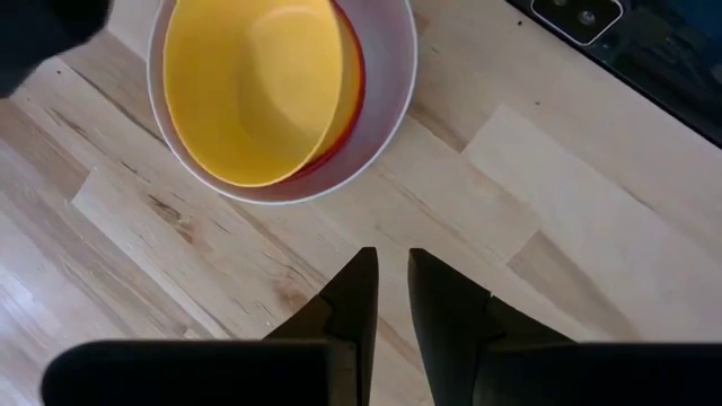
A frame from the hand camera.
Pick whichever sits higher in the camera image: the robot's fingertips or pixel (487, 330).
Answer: the robot's fingertips
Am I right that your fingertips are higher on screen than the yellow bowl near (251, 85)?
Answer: no
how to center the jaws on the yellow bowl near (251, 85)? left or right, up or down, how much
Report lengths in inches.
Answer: 3.4 to the left, then 1.9 up
